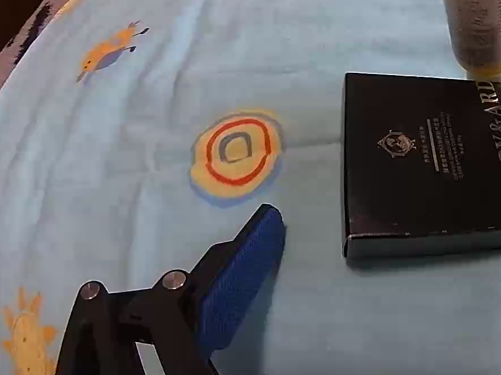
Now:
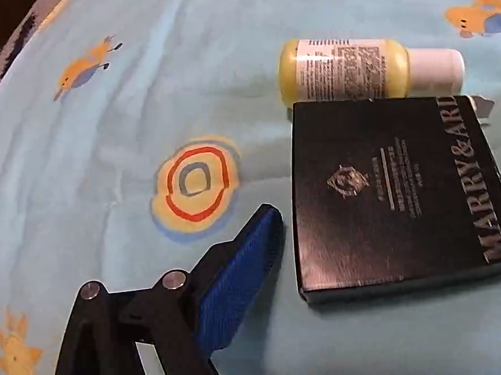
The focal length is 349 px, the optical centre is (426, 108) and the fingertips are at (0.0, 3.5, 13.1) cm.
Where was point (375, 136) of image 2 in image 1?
[421, 109]
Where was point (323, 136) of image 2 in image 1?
[374, 103]
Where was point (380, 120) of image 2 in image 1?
[425, 95]
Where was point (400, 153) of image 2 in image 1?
[444, 125]
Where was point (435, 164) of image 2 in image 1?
[474, 136]
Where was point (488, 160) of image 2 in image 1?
out of view
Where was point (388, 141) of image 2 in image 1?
[434, 113]
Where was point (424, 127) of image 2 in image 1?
[465, 105]
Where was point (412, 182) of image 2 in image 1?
[455, 150]
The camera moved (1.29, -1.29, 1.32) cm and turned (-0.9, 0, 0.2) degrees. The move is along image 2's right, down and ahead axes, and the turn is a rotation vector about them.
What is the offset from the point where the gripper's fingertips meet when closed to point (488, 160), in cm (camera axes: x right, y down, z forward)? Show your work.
Match in image 1: out of view, so can't triangulate
Depth by eye ≈ 11.9 cm
Right of the camera = (x − centre x) × depth ÷ focal length = (488 − 426) × 11.9 ÷ 349 = 2.1 cm
Down from the camera = (y − centre y) × depth ÷ focal length = (160 − 108) × 11.9 ÷ 349 = 1.8 cm
Offset = (right, down, depth) − fingertips = (2.1, 1.8, 11.9) − (0.0, 3.5, 13.1) = (2.1, -1.7, -1.2) cm
If I closed now, would that point be between the fingertips? no
